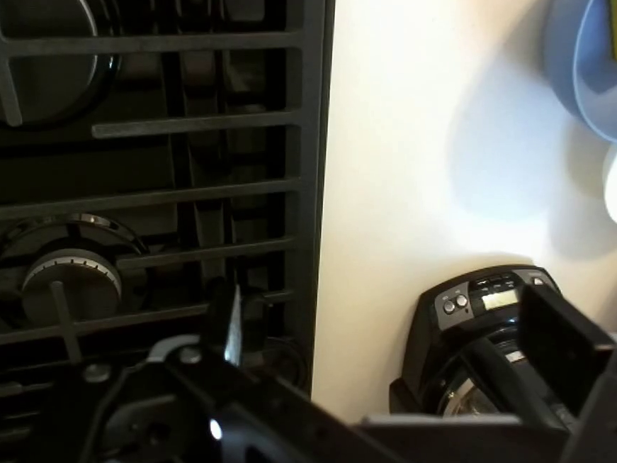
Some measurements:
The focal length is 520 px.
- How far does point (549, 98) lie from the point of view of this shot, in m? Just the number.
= 0.465
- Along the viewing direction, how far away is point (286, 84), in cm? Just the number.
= 37.2
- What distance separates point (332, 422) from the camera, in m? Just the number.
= 0.087
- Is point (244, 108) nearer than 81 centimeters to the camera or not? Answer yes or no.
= Yes.
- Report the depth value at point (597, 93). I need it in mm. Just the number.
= 459
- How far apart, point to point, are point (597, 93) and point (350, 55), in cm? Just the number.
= 22.4
